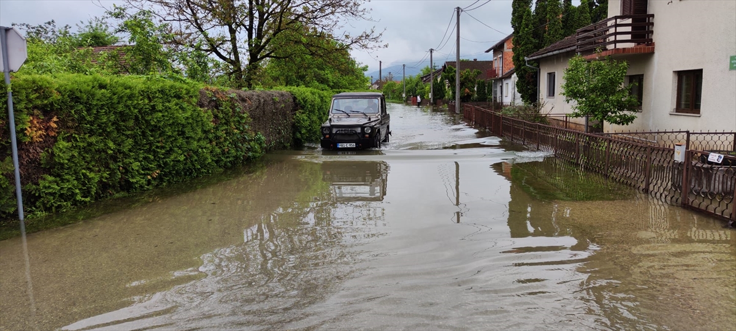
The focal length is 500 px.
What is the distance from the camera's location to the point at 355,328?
3.77m

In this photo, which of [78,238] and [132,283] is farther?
[78,238]

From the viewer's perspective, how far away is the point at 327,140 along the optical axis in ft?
50.3

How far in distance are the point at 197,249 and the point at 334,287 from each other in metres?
1.97

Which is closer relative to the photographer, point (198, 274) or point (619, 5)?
point (198, 274)

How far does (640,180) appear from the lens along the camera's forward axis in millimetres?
8883

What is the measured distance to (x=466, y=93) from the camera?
164ft

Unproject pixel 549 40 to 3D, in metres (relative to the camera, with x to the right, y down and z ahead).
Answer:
(10.39, -7.13, 28.67)

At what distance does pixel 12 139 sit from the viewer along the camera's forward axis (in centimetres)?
643

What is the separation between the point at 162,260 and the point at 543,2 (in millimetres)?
30855

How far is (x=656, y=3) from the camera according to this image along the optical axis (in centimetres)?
1477

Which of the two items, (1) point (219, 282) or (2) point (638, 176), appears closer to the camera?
(1) point (219, 282)

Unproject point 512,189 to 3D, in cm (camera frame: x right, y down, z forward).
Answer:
(263, 44, 914)

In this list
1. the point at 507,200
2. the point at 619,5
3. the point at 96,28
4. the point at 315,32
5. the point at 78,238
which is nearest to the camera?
the point at 78,238

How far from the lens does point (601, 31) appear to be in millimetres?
16609

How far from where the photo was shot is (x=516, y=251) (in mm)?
5547

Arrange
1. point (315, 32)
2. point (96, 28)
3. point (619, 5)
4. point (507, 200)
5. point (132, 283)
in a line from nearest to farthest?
point (132, 283), point (507, 200), point (619, 5), point (315, 32), point (96, 28)

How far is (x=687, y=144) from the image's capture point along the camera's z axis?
40.5 ft

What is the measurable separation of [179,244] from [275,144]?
979cm

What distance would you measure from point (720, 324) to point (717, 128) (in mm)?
10054

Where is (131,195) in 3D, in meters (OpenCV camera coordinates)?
(-3.97, 0.51, 8.44)

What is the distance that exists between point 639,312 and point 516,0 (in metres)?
34.6

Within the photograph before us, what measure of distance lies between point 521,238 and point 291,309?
3177 mm
